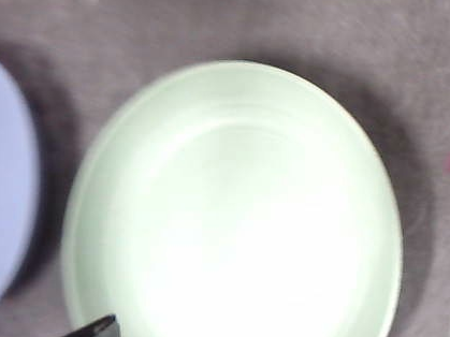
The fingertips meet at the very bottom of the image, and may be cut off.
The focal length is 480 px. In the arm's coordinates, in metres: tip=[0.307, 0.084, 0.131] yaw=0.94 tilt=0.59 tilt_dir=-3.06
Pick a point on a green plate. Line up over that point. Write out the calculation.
Green plate: pixel (231, 226)
Going straight down, the gripper lands at: (383, 303)
Gap right in the image ~ -0.091 m
Gap up in the image ~ 0.039 m
Image right, in the arm's axes = (cos(yaw), sin(yaw)) = (cos(0.94), sin(0.94)) = (0.590, 0.808)
Image up, in the arm's axes = (-sin(yaw), cos(yaw)) = (-0.808, 0.590)
Move = gap right * image right + gap up * image up = -0.091 * (0.590, 0.808) + 0.039 * (-0.808, 0.590) = (-0.085, -0.051) m
Target = tip + move = (0.307, 0.084) + (-0.085, -0.051) = (0.222, 0.033) m
Distance to move = sqrt((-0.085)**2 + (-0.051)**2) = 0.099 m
Lined up already (within 0.02 m)? 0.099 >= 0.02, so no
